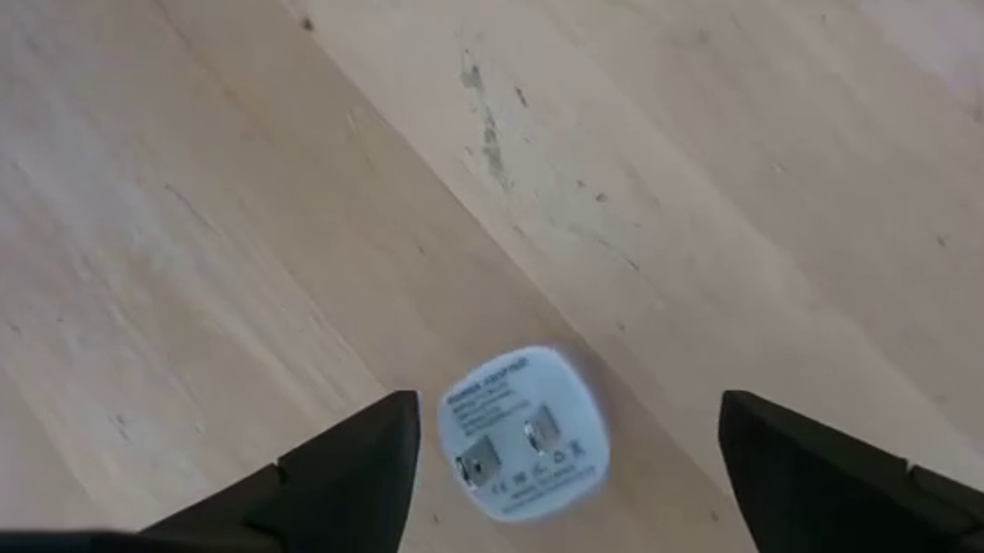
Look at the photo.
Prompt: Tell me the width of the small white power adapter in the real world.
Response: 1.2 in

